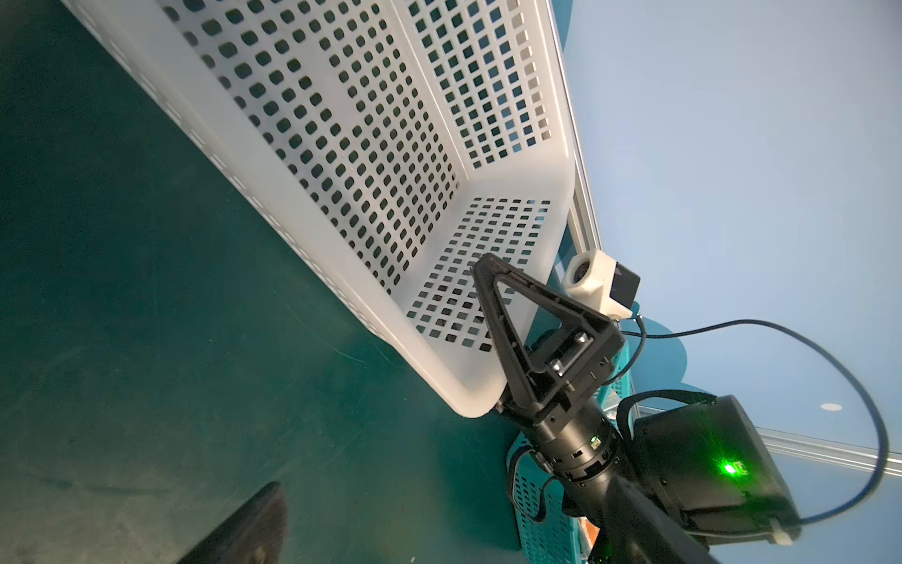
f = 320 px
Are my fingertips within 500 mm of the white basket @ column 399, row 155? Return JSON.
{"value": true}
